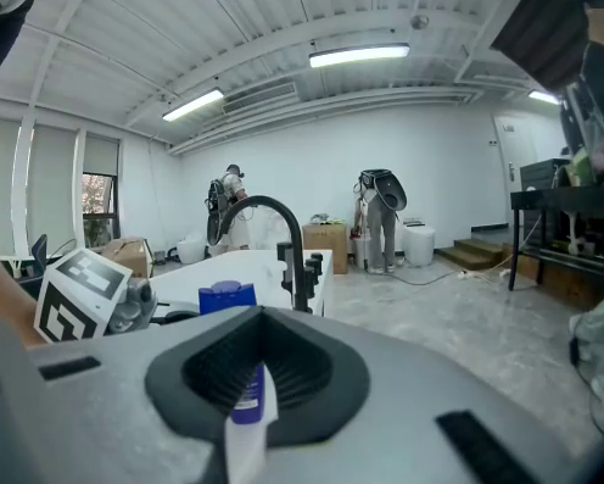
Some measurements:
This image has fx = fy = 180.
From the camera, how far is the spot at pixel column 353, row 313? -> Somewhere near 1.57 m.
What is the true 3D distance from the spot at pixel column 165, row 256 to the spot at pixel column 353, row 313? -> That's roughly 3.53 m.
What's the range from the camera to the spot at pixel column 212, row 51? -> 1.28 m or so.
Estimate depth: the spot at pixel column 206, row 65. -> Looks like 1.42 m.
